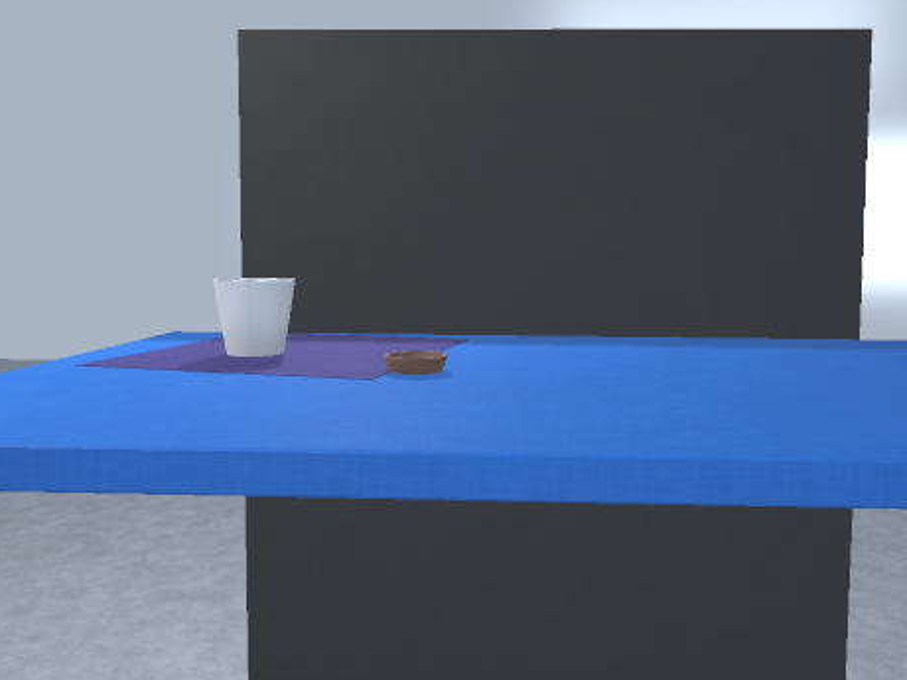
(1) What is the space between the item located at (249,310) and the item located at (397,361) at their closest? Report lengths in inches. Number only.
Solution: 6.1
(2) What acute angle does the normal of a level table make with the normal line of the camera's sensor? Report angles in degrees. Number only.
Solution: 83
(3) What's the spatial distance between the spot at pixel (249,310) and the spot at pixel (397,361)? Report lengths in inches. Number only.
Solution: 7.9
